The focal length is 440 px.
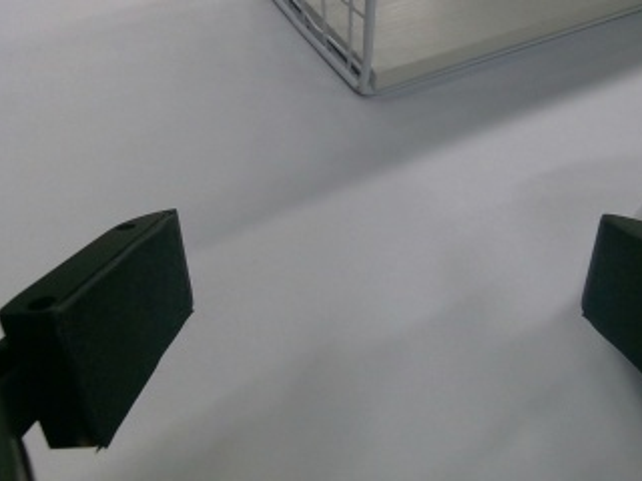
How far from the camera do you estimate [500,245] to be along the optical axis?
0.523 feet

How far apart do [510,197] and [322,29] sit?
133 millimetres

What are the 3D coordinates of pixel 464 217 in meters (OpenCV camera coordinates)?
(0.057, -0.009, 0.168)

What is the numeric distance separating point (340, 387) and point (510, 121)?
148 mm

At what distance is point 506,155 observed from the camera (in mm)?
187

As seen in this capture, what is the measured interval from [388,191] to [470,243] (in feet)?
0.13

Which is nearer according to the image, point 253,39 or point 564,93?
point 564,93

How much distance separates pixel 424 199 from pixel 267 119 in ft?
0.27

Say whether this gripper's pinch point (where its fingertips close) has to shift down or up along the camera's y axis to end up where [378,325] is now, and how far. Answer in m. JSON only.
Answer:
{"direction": "down", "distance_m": 0.033}

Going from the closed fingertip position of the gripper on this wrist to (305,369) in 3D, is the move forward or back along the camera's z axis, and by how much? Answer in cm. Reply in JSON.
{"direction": "forward", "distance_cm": 3.0}

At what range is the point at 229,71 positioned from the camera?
0.746ft

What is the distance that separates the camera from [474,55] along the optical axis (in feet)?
0.71

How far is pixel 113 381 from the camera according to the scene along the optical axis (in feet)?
0.24

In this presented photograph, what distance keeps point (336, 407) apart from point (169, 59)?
0.20 meters

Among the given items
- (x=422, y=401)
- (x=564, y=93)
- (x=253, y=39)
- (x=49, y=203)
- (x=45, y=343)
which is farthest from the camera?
(x=253, y=39)

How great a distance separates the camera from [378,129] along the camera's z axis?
0.20 m

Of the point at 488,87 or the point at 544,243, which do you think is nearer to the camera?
the point at 544,243

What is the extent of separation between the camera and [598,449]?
118 millimetres

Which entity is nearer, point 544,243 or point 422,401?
point 422,401

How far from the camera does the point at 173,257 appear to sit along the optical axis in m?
0.09

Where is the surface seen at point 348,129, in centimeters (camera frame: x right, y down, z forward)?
(1.3, -5.1, 20.0)

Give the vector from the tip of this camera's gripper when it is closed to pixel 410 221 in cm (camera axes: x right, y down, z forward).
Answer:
(2.1, -0.3, 6.1)

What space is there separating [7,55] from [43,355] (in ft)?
0.79

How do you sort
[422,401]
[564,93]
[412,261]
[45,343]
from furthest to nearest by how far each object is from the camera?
[564,93]
[412,261]
[422,401]
[45,343]

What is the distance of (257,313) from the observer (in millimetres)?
149

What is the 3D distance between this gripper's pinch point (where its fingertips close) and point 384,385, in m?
0.06

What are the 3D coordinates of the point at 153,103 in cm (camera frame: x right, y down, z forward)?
(-7.9, -6.6, 21.5)
